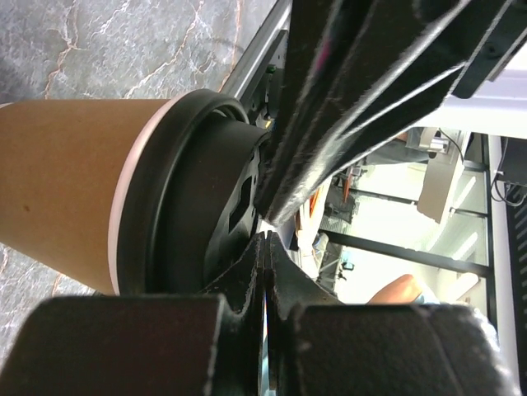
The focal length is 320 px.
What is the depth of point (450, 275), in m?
3.804
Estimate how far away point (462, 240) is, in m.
3.786
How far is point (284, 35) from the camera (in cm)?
42.5
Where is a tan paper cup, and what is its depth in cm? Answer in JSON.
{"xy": [64, 148], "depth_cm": 9.6}
